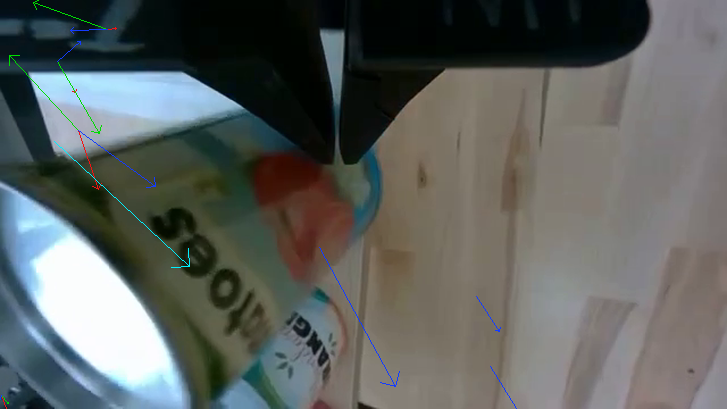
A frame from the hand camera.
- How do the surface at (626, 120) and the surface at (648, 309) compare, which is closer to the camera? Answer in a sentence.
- The closer one is the surface at (626, 120).
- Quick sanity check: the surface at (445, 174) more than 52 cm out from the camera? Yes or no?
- no
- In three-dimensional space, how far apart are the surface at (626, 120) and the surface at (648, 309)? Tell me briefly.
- Roughly 14.2 cm.
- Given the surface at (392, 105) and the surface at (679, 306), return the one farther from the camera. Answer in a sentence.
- The surface at (679, 306), it's more distant.
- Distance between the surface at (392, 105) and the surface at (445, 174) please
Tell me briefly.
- About 22.2 cm.
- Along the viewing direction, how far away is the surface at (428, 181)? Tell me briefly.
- About 29.3 cm.
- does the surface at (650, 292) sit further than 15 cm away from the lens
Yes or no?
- yes
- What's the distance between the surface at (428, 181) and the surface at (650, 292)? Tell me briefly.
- Just about 17.7 cm.
